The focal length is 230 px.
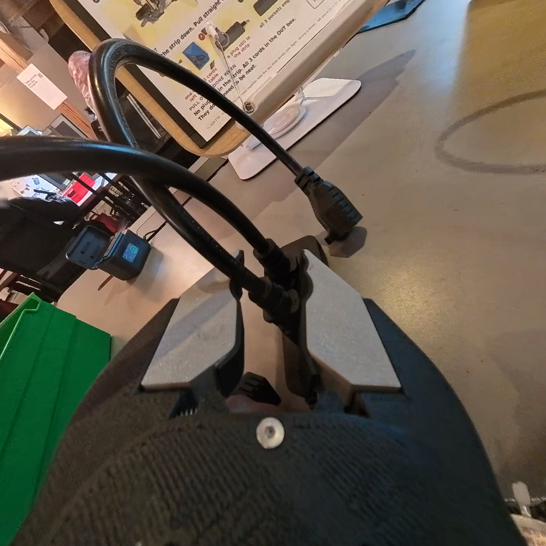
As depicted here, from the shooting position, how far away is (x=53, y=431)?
0.19 metres

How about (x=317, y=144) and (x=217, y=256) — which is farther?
(x=317, y=144)

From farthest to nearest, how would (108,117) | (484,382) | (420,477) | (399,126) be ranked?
(399,126), (484,382), (108,117), (420,477)

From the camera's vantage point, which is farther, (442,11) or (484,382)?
(442,11)

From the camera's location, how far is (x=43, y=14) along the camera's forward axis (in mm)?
3569

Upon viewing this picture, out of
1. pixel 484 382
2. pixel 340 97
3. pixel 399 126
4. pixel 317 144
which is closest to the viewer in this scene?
pixel 484 382

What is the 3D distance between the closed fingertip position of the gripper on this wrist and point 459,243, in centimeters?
12.3

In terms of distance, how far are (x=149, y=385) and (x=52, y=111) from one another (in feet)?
17.36

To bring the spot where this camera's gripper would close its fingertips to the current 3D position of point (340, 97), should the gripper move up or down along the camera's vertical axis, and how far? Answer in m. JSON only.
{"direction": "up", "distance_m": 0.249}

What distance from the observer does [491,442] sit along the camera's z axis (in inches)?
3.94

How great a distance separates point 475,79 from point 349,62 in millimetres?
269

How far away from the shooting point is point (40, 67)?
11.027 feet

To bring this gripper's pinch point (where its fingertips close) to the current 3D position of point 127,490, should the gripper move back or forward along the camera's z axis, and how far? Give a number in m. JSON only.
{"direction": "back", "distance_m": 0.111}

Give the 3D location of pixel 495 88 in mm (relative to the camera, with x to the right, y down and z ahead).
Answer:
(198, -164, 203)

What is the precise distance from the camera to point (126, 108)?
1.43 meters

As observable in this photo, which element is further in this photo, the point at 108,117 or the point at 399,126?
the point at 399,126

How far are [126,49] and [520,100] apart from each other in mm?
279

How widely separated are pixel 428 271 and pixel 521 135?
0.13 metres

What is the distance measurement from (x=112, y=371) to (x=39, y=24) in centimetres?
633.6

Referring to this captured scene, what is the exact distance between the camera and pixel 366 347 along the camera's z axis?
7.3cm

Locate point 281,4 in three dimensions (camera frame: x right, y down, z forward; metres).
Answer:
(0.010, -0.292, 0.249)

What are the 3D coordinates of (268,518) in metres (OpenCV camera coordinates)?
(-0.001, 0.042, 0.039)

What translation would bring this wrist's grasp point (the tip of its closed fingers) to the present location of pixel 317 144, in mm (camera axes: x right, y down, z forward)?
(61, -164, 164)

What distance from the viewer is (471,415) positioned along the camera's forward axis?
4.23 inches

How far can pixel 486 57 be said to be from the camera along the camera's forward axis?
0.23 m

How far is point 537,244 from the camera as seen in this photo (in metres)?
0.13

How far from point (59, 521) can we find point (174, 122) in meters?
0.30
